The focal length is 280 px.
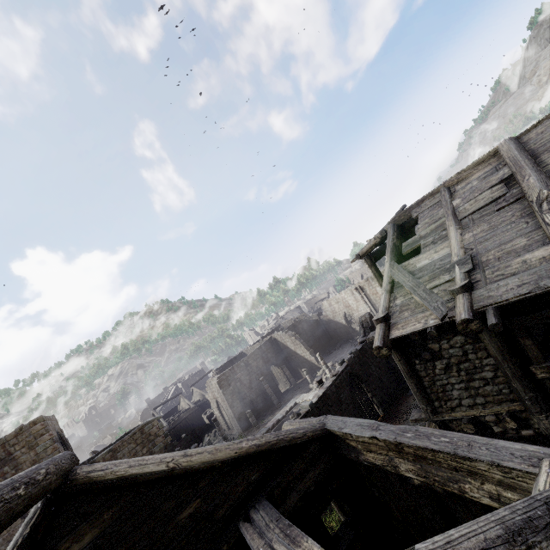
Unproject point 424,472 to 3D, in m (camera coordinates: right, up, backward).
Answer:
(2.33, -3.06, -4.27)

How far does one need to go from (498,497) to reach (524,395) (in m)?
4.59

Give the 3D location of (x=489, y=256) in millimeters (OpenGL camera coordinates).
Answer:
(5507, 475, -7062)

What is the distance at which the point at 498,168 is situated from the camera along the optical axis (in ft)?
28.6

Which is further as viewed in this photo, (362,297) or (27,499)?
(362,297)

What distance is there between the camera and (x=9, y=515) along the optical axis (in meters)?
2.74

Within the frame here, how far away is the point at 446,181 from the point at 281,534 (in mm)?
11527

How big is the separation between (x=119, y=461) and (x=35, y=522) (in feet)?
3.78

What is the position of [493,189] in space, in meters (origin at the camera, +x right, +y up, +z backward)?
(6.59, 2.57, -8.28)

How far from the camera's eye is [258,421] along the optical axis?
106 feet

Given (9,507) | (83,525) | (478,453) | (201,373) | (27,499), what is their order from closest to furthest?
(9,507) < (27,499) < (478,453) < (83,525) < (201,373)

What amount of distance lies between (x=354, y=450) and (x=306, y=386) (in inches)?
1175

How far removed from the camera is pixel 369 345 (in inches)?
784

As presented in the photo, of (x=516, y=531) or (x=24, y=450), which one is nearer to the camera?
(x=516, y=531)

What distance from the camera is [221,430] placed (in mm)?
27828

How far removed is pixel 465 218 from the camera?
28.5ft

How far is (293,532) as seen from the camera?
159 inches

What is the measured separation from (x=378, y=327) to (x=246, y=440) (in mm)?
5189

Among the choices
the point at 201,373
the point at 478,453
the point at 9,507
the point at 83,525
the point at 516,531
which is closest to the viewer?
the point at 516,531

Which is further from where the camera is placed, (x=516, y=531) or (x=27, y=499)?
(x=27, y=499)

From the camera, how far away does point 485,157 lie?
9406mm

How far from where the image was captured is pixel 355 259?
15.0 meters

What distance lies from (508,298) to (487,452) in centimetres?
381
